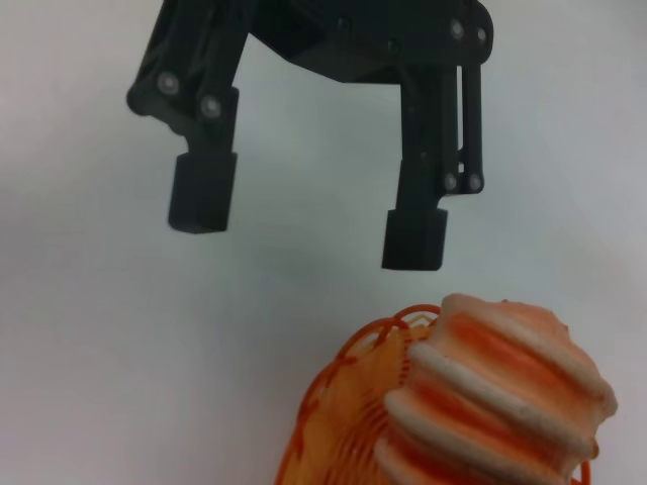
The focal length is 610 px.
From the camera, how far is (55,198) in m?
0.276

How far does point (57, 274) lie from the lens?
26.2cm

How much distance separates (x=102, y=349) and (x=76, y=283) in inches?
1.23

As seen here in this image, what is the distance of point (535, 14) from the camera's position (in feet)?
1.508

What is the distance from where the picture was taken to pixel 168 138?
1.015 feet

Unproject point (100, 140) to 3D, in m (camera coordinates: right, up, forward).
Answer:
(-0.110, 0.050, 0.296)

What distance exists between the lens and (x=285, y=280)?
0.296 meters

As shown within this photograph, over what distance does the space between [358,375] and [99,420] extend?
10.3 cm

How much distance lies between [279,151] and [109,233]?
100 mm

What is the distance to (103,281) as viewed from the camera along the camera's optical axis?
10.52 inches

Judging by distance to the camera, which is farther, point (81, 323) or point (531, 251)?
point (531, 251)

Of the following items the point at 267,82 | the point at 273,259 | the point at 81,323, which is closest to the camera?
the point at 81,323

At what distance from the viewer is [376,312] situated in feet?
1.001

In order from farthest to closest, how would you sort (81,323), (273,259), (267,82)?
(267,82) > (273,259) > (81,323)

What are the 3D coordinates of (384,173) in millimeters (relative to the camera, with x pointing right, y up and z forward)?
(31, 40, 346)

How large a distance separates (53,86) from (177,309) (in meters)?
0.128

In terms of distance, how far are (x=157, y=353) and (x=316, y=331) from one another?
0.240ft

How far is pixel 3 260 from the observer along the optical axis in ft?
0.844

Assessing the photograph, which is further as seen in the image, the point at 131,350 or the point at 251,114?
the point at 251,114

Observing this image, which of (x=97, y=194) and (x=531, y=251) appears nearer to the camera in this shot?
(x=97, y=194)

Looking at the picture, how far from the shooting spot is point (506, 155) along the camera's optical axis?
38.5 centimetres

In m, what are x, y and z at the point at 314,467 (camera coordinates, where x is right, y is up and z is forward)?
(-0.006, -0.087, 0.240)

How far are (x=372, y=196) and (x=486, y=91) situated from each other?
0.422 ft
